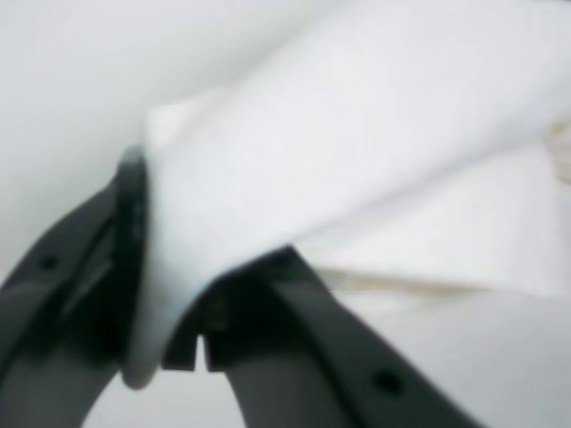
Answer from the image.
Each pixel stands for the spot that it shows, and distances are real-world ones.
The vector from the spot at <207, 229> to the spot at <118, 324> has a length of 25 millimeters.
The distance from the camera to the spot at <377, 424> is 61 millimeters.
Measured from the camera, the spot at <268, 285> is 86 millimeters away.
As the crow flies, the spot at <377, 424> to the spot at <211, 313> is 45 millimeters.
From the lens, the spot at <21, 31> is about 452 millimeters away.
